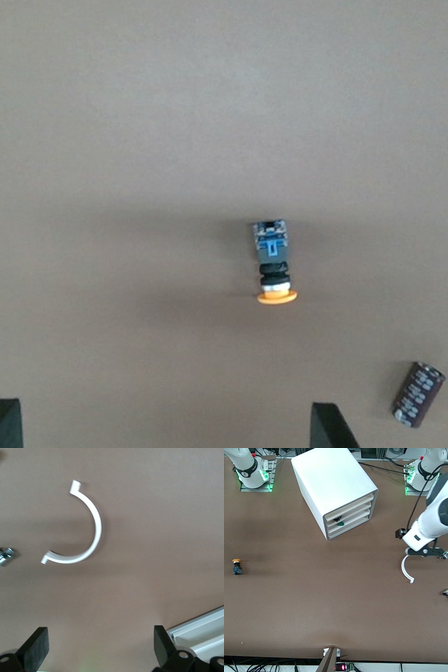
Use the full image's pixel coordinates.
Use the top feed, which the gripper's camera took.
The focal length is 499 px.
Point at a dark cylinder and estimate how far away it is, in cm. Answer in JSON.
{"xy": [418, 393], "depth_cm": 50.1}
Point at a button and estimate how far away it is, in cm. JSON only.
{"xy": [272, 263], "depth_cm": 48.2}
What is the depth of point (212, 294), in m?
0.519
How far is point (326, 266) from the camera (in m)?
0.508
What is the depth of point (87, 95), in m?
0.488
